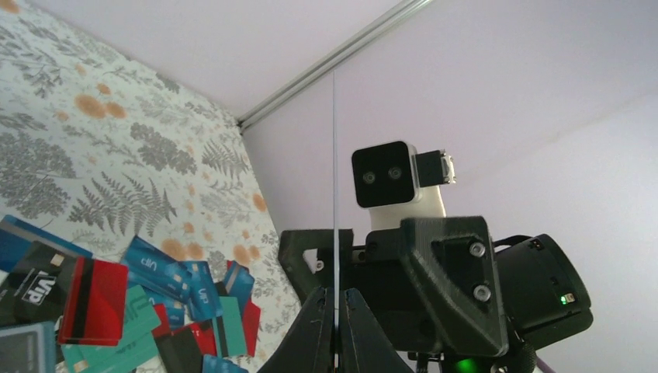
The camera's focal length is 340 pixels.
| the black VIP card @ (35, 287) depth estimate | 12.2 inches |
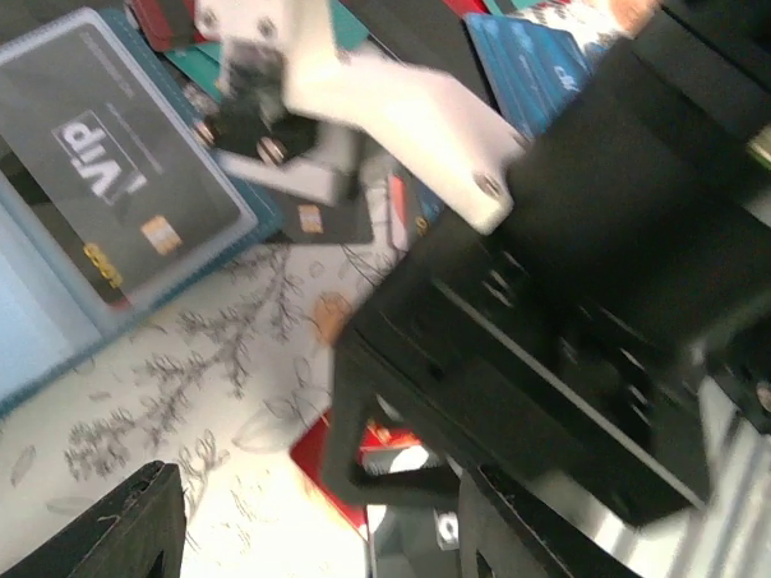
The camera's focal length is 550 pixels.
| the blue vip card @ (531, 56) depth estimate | 11.9 inches |
